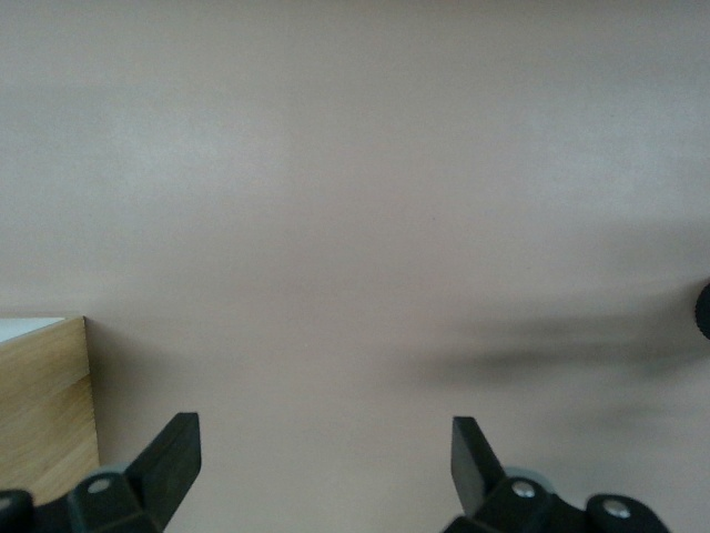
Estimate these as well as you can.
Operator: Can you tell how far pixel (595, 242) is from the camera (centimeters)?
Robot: 50.6
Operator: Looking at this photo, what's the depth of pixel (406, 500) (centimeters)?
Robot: 55.7
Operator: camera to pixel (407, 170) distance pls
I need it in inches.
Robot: 19.6
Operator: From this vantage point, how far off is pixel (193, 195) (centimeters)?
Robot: 50.6
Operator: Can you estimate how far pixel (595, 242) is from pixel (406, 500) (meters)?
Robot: 0.401
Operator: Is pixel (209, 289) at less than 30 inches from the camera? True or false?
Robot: true
